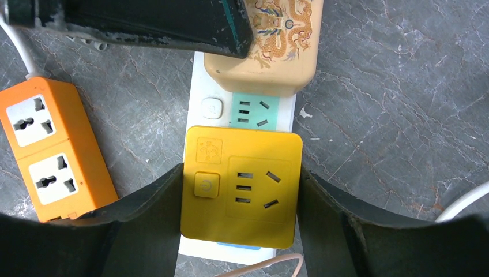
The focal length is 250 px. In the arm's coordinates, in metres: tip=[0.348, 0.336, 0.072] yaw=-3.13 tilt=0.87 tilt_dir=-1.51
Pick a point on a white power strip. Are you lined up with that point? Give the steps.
White power strip: pixel (197, 81)
Going straight down, the gripper lands at: (240, 167)
Offset right in the image: about -0.034 m
Offset up in the image: about 0.059 m
Image right, in the arm's axes = (cos(yaw), sin(yaw)) = (cos(-3.13), sin(-3.13)) = (-1.000, -0.012)
Image up, in the arm's axes = (-sin(yaw), cos(yaw)) = (0.012, -1.000)
Move = offset right * image right + offset up * image up = -0.034 * (-1.000, -0.012) + 0.059 * (0.012, -1.000) = (0.035, -0.059) m
Target = tip + move = (0.348, 0.336) + (0.035, -0.059) = (0.383, 0.277) m
Length of the move = sqrt(0.035^2 + (-0.059)^2) = 0.069 m
Lined up (within 0.02 m)? 0.069 >= 0.02, so no
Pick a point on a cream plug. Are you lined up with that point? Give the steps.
Cream plug: pixel (271, 63)
Going straight down, the gripper lands at: (240, 167)
Offset right in the image: about 0.017 m
Offset up in the image: about 0.054 m
Image right, in the arm's axes = (cos(yaw), sin(yaw)) = (cos(-3.13), sin(-3.13)) = (-1.000, -0.012)
Image up, in the arm's axes = (-sin(yaw), cos(yaw)) = (0.012, -1.000)
Move = offset right * image right + offset up * image up = 0.017 * (-1.000, -0.012) + 0.054 * (0.012, -1.000) = (-0.016, -0.054) m
Target = tip + move = (0.348, 0.336) + (-0.016, -0.054) = (0.332, 0.282) m
Length of the move = sqrt((-0.016)^2 + (-0.054)^2) = 0.056 m
Lined up (within 0.02 m)? 0.056 >= 0.02, so no
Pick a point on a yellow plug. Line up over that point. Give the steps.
Yellow plug: pixel (248, 219)
Going straight down, the gripper lands at: (240, 167)
Offset right in the image: about 0.006 m
Offset up in the image: about -0.022 m
Image right, in the arm's axes = (cos(yaw), sin(yaw)) = (cos(-3.13), sin(-3.13)) = (-1.000, -0.012)
Image up, in the arm's axes = (-sin(yaw), cos(yaw)) = (0.012, -1.000)
Move = offset right * image right + offset up * image up = 0.006 * (-1.000, -0.012) + (-0.022) * (0.012, -1.000) = (-0.006, 0.022) m
Target = tip + move = (0.348, 0.336) + (-0.006, 0.022) = (0.342, 0.358) m
Length of the move = sqrt((-0.006)^2 + 0.022^2) = 0.023 m
Lined up to begin with (within 0.02 m)? 0.023 >= 0.02, so no
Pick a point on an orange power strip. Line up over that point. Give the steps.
Orange power strip: pixel (52, 150)
Going straight down, the gripper lands at: (240, 167)
Offset right in the image: about -0.152 m
Offset up in the image: about 0.008 m
Image right, in the arm's axes = (cos(yaw), sin(yaw)) = (cos(-3.13), sin(-3.13)) = (-1.000, -0.012)
Image up, in the arm's axes = (-sin(yaw), cos(yaw)) = (0.012, -1.000)
Move = offset right * image right + offset up * image up = -0.152 * (-1.000, -0.012) + 0.008 * (0.012, -1.000) = (0.152, -0.006) m
Target = tip + move = (0.348, 0.336) + (0.152, -0.006) = (0.500, 0.330) m
Length of the move = sqrt(0.152^2 + (-0.006)^2) = 0.152 m
Lined up to begin with (within 0.02 m)? 0.152 >= 0.02, so no
